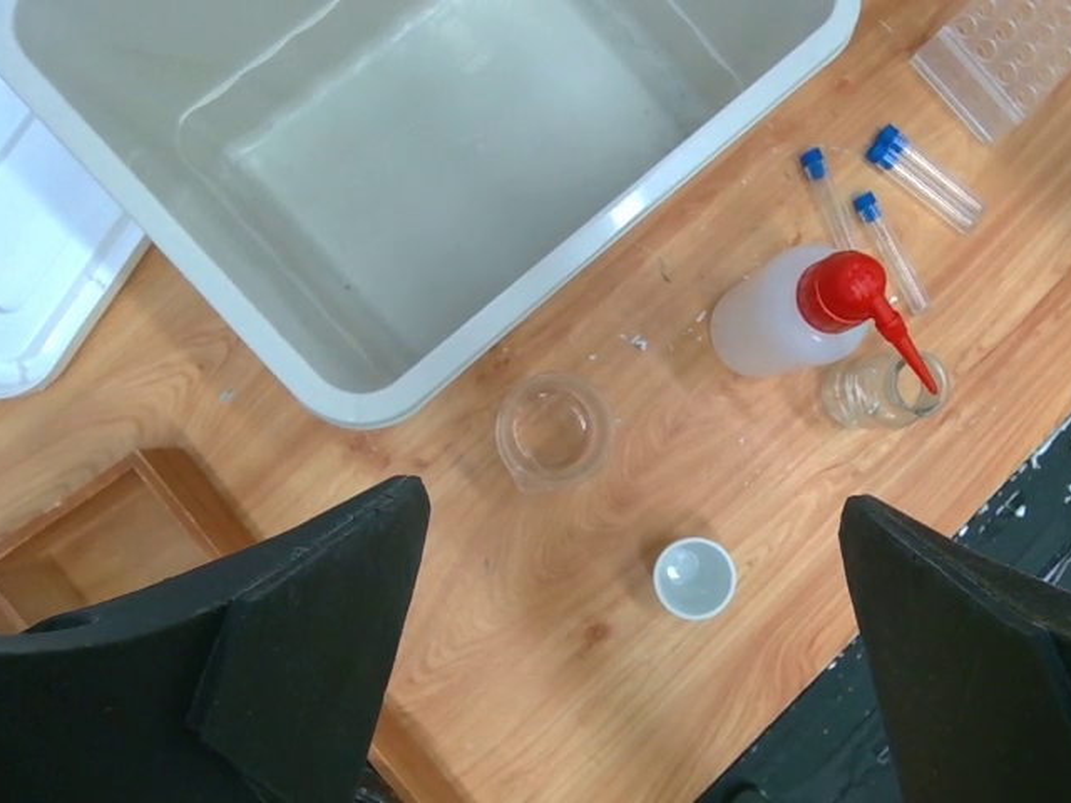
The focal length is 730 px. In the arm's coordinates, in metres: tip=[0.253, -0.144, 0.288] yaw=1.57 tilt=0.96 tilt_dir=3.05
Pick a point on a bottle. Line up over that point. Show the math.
Bottle: pixel (790, 322)
Spot straight below the gripper: (573, 476)
Gap right in the image ≈ 0.094 m
Gap up in the image ≈ 0.073 m
Image right, in the arm's axes = (cos(yaw), sin(yaw)) = (cos(1.57), sin(1.57)) = (0.001, 1.000)
Image up, in the arm's axes = (-sin(yaw), cos(yaw)) = (-1.000, 0.001)
Move = gap right * image right + gap up * image up = 0.094 * (0.001, 1.000) + 0.073 * (-1.000, 0.001) = (-0.073, 0.094) m
New position = tip + move = (0.253, -0.144) + (-0.073, 0.094) = (0.180, -0.050) m
Length of the move = sqrt((-0.073)^2 + 0.094^2) = 0.119 m
Lined up already (within 0.02 m)? 0.119 >= 0.02, so no
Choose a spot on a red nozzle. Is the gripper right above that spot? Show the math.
Red nozzle: pixel (844, 283)
Spot straight below the gripper: (573, 476)
Gap right in the image ≈ 0.103 m
Gap up in the image ≈ 0.083 m
Image right, in the arm's axes = (cos(yaw), sin(yaw)) = (cos(1.57), sin(1.57)) = (0.001, 1.000)
Image up, in the arm's axes = (-sin(yaw), cos(yaw)) = (-1.000, 0.001)
Move = gap right * image right + gap up * image up = 0.103 * (0.001, 1.000) + 0.083 * (-1.000, 0.001) = (-0.083, 0.103) m
New position = tip + move = (0.253, -0.144) + (-0.083, 0.103) = (0.170, -0.041) m
Length of the move = sqrt((-0.083)^2 + 0.103^2) = 0.132 m
Lined up (within 0.02 m)? 0.132 >= 0.02, so no
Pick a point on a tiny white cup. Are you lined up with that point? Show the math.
Tiny white cup: pixel (696, 576)
Spot straight below the gripper: (573, 476)
Gap right in the image ≈ 0.069 m
Gap up in the image ≈ -0.055 m
Image right, in the arm's axes = (cos(yaw), sin(yaw)) = (cos(1.57), sin(1.57)) = (0.001, 1.000)
Image up, in the arm's axes = (-sin(yaw), cos(yaw)) = (-1.000, 0.001)
Move = gap right * image right + gap up * image up = 0.069 * (0.001, 1.000) + (-0.055) * (-1.000, 0.001) = (0.055, 0.069) m
New position = tip + move = (0.253, -0.144) + (0.055, 0.069) = (0.308, -0.075) m
Length of the move = sqrt(0.055^2 + 0.069^2) = 0.088 m
Lined up (within 0.02 m)? 0.088 >= 0.02, so no
